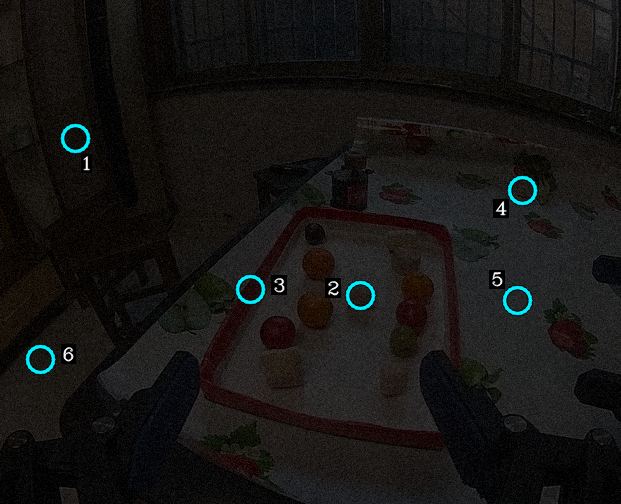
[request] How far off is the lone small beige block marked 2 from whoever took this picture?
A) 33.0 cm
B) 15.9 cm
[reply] A
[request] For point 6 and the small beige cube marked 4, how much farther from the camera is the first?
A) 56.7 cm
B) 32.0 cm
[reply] A
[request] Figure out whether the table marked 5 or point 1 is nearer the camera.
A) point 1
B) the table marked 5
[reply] B
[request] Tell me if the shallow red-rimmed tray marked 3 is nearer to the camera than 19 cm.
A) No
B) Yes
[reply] A
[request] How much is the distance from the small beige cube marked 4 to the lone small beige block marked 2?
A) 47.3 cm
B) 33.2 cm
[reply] A
